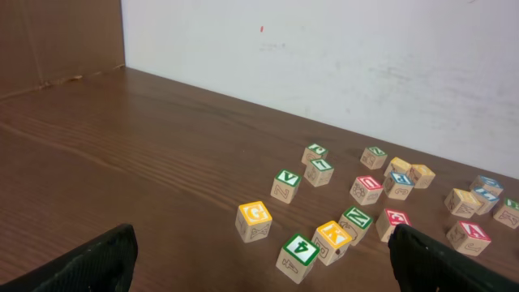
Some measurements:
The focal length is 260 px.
If the image were rotated 180 degrees, which side would the cube at pixel column 467, row 238 be on, left or right? left
If a wiper moved leftward across the whole photo, which would it pass later, the block at pixel column 300, row 251 or the cube at pixel column 467, row 238? the block
